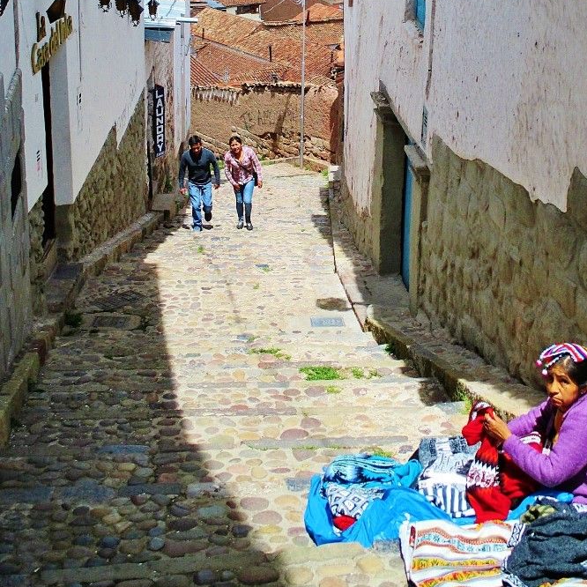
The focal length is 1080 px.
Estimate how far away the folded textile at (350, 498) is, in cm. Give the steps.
Edges: (323, 489), (385, 489)
Physical size ≈ 26.5 cm
Size in pixels = 385 - 323 = 62 px
Distance from the camera = focal length × physical size / size in pixels = 1080 × 26.5 / 62 = 461.6 cm
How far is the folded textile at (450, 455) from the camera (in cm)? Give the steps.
Edges: (417, 452), (474, 455)
Physical size ≈ 26.3 cm
Size in pixels = √((474 - 417)² + (455 - 452)²) = 57 px
Distance from the camera = focal length × physical size / size in pixels = 1080 × 26.3 / 57 = 498.3 cm
